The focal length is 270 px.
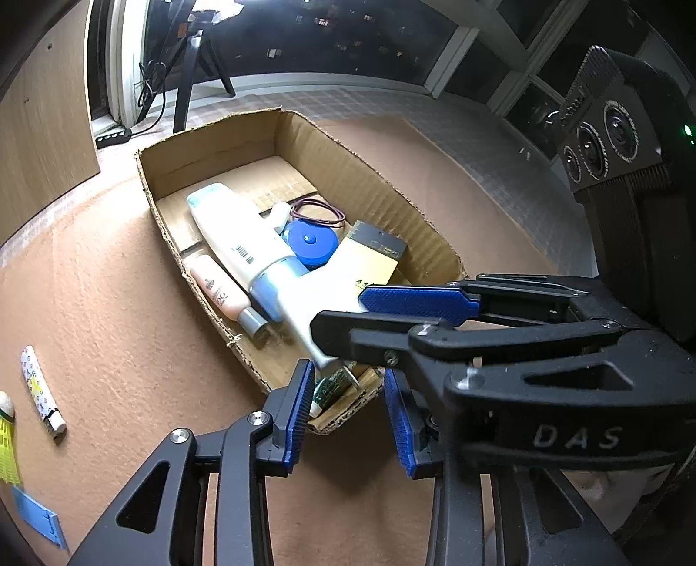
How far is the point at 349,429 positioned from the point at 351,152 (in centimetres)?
23.3

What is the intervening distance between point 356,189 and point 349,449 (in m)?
0.219

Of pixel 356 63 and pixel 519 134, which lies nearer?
pixel 356 63

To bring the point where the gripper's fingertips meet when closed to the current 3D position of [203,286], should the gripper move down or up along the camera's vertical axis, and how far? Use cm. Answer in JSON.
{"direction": "up", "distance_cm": 4.2}

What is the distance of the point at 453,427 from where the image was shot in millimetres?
60

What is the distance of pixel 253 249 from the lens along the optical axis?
0.621ft

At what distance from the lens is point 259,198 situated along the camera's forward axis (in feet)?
0.782

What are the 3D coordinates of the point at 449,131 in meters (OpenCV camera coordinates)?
(0.248, -0.404, 0.542)

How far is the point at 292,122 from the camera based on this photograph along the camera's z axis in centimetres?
24.1

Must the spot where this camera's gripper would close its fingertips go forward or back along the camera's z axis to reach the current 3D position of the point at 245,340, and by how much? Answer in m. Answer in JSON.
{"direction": "forward", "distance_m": 0.055}

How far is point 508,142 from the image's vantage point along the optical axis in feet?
2.478

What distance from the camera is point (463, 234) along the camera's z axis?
334 millimetres

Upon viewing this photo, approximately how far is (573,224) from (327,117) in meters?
0.812

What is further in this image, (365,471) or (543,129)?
(543,129)

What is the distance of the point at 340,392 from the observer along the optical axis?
0.572 feet

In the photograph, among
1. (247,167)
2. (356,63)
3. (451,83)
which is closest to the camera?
(247,167)

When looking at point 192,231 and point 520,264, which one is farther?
point 520,264

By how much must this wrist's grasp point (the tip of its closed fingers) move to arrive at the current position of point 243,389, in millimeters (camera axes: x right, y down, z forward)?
(-73, 31, 42)

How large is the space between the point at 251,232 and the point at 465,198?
13.38 inches

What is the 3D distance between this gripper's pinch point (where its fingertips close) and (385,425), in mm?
94

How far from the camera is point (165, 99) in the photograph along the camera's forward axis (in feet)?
0.918

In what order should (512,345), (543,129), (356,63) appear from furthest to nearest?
(543,129) → (356,63) → (512,345)

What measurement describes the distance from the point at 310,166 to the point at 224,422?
24.6cm

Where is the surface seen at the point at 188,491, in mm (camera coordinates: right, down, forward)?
(-42, 51, 48)

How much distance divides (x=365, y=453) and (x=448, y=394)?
15.2 centimetres

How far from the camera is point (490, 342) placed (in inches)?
2.57

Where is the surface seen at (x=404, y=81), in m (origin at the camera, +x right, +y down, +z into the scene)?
(0.172, -0.652, 0.618)
